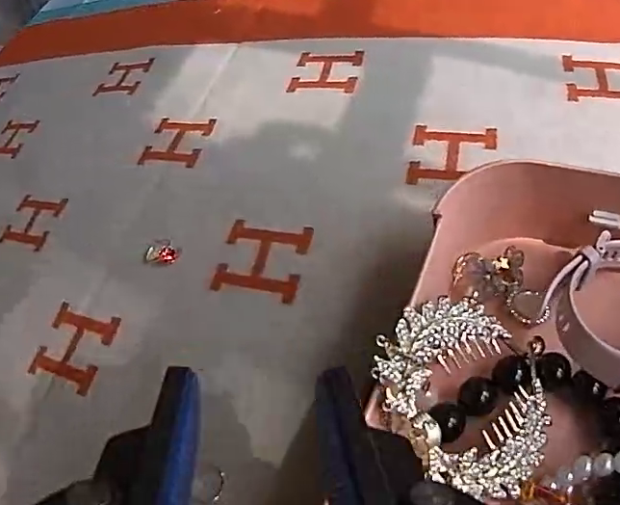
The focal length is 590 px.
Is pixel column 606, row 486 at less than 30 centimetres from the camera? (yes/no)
Yes
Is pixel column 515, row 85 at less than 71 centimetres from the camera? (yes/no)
Yes
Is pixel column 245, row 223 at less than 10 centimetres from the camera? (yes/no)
No
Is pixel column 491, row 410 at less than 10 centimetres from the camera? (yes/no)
No
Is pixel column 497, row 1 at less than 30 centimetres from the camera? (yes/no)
No
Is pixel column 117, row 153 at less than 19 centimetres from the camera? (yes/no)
No
